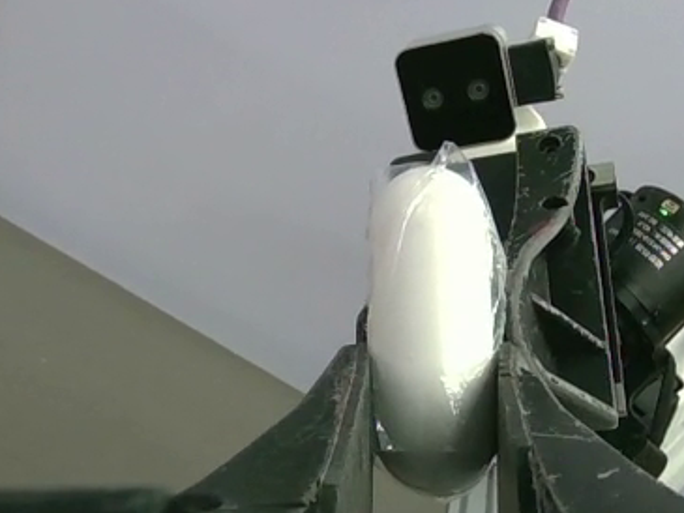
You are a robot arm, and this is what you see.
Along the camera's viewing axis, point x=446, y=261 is 14 centimetres out.
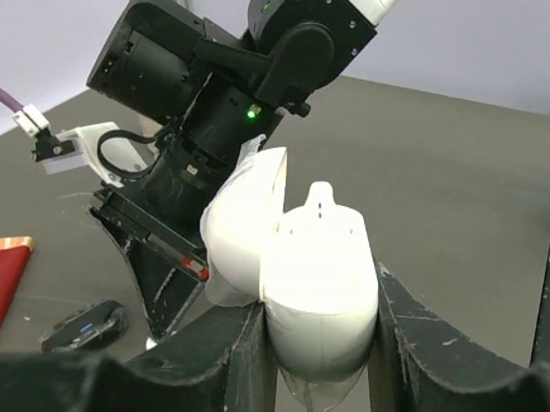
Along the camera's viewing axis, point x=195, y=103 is 32 centimetres out.
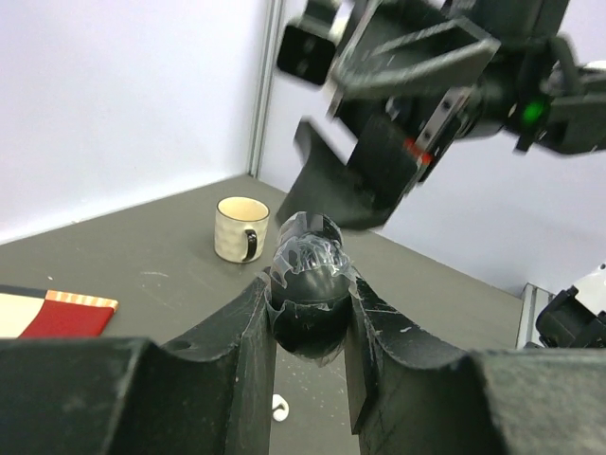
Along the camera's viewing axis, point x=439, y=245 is 83 centimetres out.
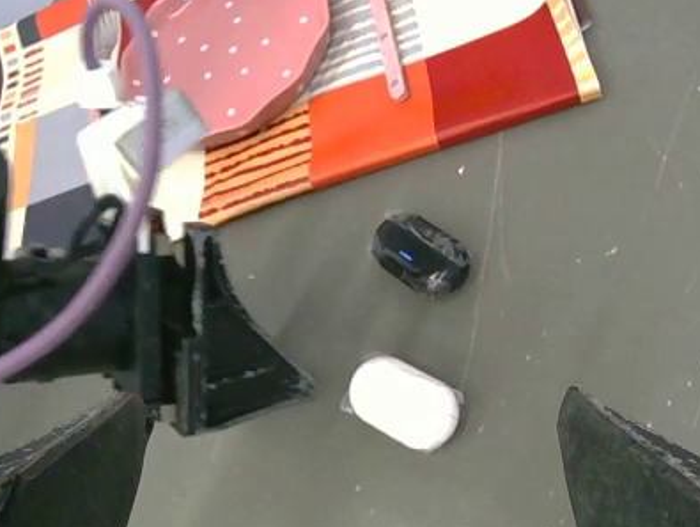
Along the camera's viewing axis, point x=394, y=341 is 42 centimetres out.
